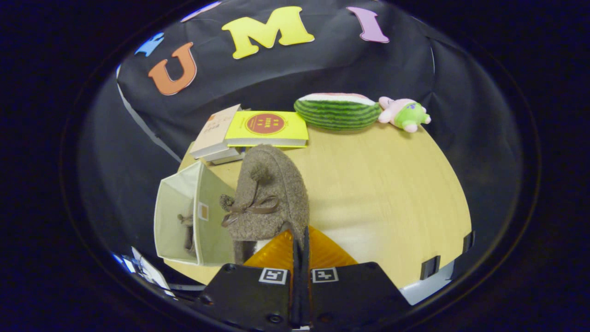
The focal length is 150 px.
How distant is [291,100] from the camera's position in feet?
2.147

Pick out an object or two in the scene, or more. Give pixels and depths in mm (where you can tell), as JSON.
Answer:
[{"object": "brown woolly shoe", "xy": [269, 198], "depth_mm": 142}, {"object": "small plush toy", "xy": [405, 114], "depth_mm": 344}, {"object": "storage box", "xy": [177, 216]}, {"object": "desk", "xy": [392, 184], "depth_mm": 348}, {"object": "watermelon toy", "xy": [339, 110], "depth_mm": 406}]

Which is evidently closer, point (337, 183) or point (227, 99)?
point (337, 183)

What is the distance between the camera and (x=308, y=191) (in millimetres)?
391

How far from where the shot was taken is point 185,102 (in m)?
0.559

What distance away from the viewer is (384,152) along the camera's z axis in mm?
416

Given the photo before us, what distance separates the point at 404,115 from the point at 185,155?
1.032 m

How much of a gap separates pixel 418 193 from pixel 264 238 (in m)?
0.411

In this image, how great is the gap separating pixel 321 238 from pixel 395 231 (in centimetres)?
28.0

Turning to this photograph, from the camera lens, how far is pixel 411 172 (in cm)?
35.1

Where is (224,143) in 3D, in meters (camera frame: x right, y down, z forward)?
(-0.239, -0.092, 0.425)

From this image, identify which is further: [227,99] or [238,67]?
[227,99]

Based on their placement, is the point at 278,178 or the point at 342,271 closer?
the point at 342,271

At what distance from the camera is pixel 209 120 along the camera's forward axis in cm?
57.1

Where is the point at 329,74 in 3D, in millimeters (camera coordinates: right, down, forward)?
(140, -494, 539)

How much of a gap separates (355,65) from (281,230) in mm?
766

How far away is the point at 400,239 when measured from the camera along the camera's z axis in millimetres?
251

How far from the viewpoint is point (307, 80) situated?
1.869 ft
